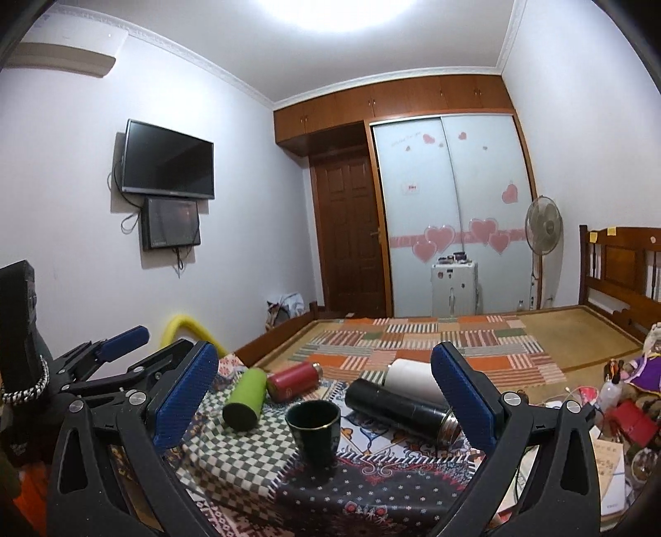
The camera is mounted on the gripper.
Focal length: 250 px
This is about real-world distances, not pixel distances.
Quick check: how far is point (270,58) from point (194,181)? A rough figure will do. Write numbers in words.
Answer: One hundred thirty-three centimetres
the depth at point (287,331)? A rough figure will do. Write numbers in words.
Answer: One hundred thirty-nine centimetres
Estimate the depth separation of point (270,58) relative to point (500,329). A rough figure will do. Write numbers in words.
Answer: Fifty-two centimetres
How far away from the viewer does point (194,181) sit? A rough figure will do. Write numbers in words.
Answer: One hundred forty-two centimetres
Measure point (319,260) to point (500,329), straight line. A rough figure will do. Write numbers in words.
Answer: Two hundred forty centimetres
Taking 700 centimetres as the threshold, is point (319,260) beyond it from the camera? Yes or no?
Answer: No
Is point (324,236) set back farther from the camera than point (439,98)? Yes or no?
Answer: Yes
